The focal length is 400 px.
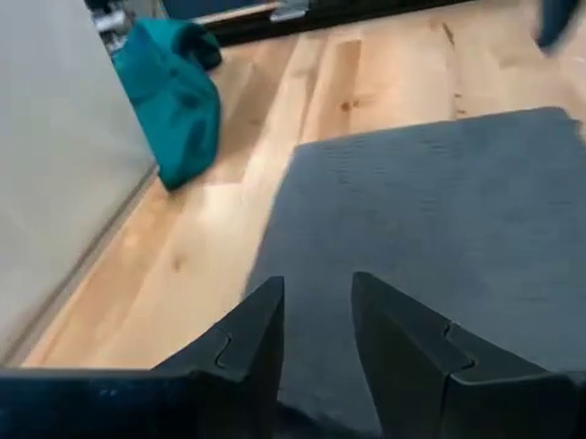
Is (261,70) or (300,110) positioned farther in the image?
(261,70)

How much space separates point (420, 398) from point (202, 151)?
0.33m

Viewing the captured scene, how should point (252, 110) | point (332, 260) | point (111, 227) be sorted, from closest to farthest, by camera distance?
point (332, 260) < point (111, 227) < point (252, 110)

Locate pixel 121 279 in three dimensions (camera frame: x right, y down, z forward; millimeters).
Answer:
(-121, 42, 275)

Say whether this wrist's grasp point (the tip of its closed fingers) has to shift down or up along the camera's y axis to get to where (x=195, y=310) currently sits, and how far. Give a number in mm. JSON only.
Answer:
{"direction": "down", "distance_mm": 35}

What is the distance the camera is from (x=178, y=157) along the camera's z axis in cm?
35.2

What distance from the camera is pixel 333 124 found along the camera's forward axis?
0.36 metres

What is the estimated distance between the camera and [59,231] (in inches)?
10.91

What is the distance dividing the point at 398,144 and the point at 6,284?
0.915 feet

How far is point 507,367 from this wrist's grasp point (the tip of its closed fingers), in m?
0.06

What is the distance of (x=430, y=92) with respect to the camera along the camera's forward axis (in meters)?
0.36

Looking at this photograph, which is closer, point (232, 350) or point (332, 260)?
point (232, 350)

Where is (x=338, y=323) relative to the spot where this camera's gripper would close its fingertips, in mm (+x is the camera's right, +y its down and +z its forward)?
(15, 33, 92)

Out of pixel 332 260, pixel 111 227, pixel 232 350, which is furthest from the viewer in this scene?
pixel 111 227

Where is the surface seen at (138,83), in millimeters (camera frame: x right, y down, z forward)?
(-190, -167, 482)

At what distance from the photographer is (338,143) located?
314 millimetres

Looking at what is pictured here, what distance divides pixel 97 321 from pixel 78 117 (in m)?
0.15

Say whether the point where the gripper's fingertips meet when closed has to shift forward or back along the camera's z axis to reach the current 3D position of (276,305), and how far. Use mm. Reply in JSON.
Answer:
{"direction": "back", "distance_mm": 26}

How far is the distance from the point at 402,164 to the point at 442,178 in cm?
3.1

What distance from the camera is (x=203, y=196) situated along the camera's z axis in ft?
1.06

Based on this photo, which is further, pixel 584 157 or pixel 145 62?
pixel 145 62

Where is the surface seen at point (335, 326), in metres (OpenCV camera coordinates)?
(0.021, 0.054, 0.200)

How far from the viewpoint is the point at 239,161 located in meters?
0.35

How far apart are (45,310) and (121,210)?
10.0 cm

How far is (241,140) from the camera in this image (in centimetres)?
37.7

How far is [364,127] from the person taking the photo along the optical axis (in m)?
0.34

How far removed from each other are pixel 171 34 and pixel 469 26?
33.0 cm
